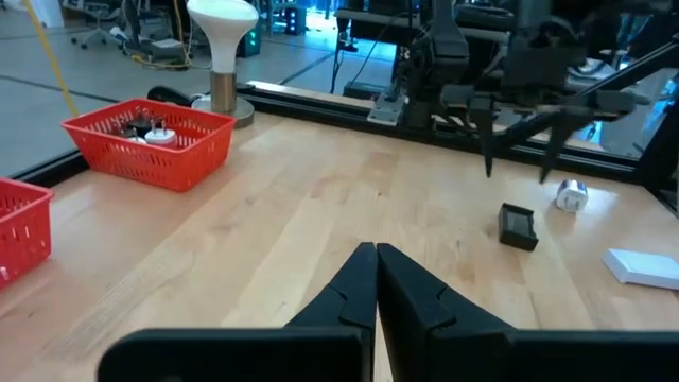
**Does the surface at (x=575, y=268) fall at a range of less than 80cm from the camera? (Y/N)**
Y

**For this image, determine the depth of the surface at (x=24, y=86).**
Approximately 276.6cm

**I'd like to know the distance between the surface at (x=514, y=231) and the surface at (x=510, y=262).**
Approximately 3.6cm

**Checking: how far is the surface at (x=514, y=231) from my camera right now?**
Approximately 35.6cm

